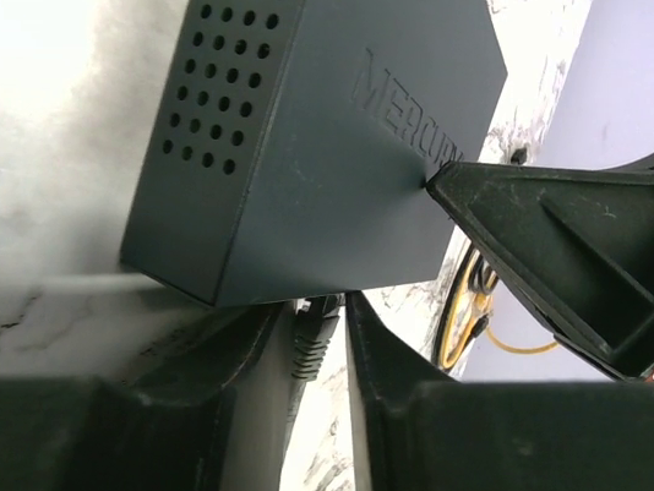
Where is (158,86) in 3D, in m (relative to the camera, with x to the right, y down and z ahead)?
(-0.030, -0.029, 0.086)

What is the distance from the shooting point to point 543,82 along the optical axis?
0.481m

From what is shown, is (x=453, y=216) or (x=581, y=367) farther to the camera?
(x=581, y=367)

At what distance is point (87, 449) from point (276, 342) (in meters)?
0.072

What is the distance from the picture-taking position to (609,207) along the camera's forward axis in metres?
0.154

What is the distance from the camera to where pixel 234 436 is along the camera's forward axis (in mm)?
64

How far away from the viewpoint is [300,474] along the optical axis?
8.74 inches

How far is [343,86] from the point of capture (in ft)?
0.297

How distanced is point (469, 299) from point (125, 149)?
0.463 meters

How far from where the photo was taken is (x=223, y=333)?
4.13 inches

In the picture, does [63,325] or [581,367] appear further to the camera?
[581,367]

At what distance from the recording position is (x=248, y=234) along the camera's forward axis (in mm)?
79

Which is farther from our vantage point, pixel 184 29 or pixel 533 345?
pixel 533 345

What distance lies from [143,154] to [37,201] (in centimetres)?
2.0

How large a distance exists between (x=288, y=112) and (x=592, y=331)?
0.125 metres

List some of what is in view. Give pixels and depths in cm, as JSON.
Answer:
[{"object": "plug", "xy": [310, 334], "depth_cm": 13.7}]

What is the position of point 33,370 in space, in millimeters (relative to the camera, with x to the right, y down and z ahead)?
(-51, 22, 83)

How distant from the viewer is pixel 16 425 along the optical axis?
3.3 cm
